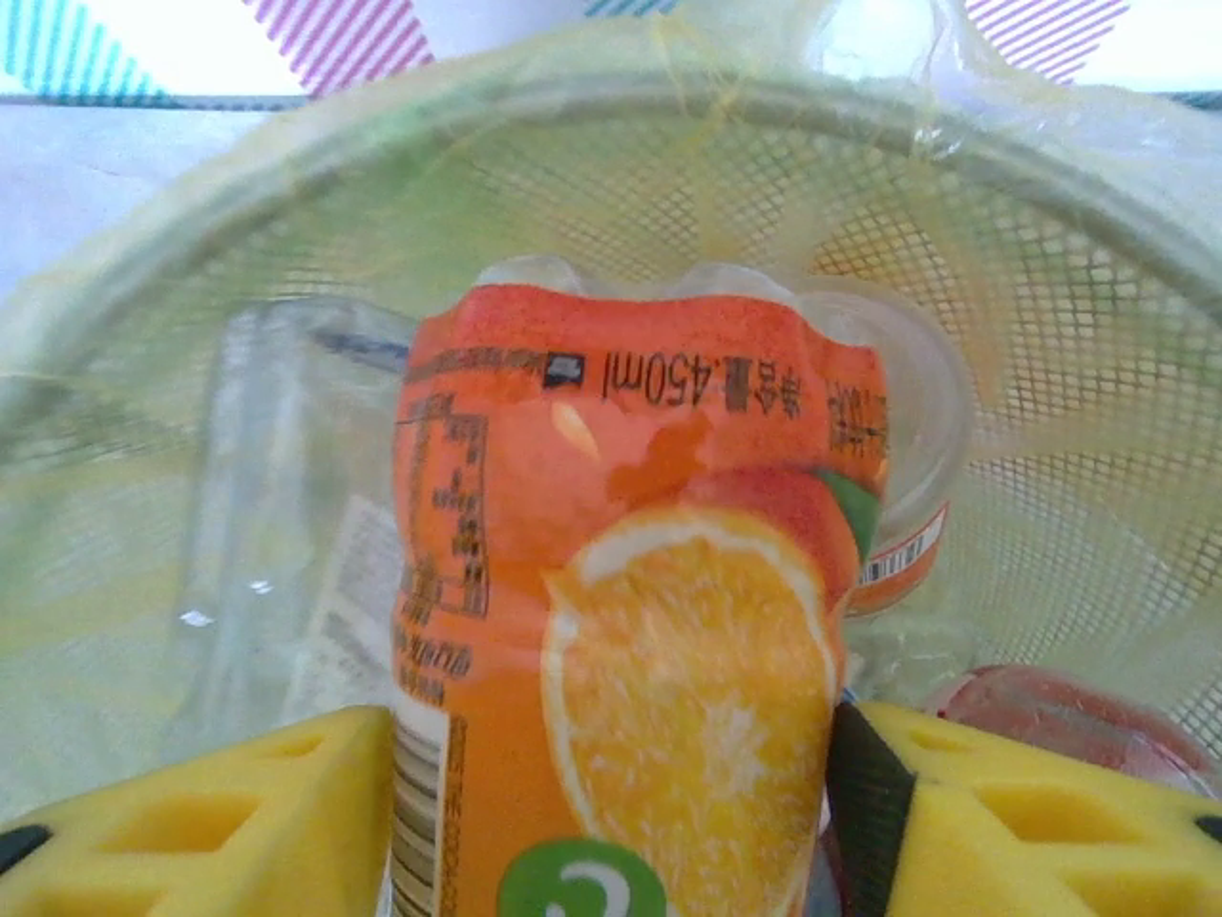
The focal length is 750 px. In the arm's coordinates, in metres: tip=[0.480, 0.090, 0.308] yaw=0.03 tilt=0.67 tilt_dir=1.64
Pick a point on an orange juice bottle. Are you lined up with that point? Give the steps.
Orange juice bottle: pixel (631, 612)
Where the gripper would land if it went straight down: (614, 744)
Offset right in the picture ~ 0.002 m
Offset up in the picture ~ 0.015 m
Picture right, in the arm's axes = (cos(yaw), sin(yaw)) = (cos(0.03), sin(0.03)) = (1.000, 0.030)
Picture up, in the arm's axes = (-sin(yaw), cos(yaw)) = (-0.030, 1.000)
Move = offset right * picture right + offset up * picture up = 0.002 * (1.000, 0.030) + 0.015 * (-0.030, 1.000) = (0.002, 0.015) m
New position = tip + move = (0.480, 0.090) + (0.002, 0.015) = (0.482, 0.105) m
Distance to move = sqrt(0.002**2 + 0.015**2) = 0.015 m
Lined up (within 0.02 m)? 0.015 < 0.02, so yes
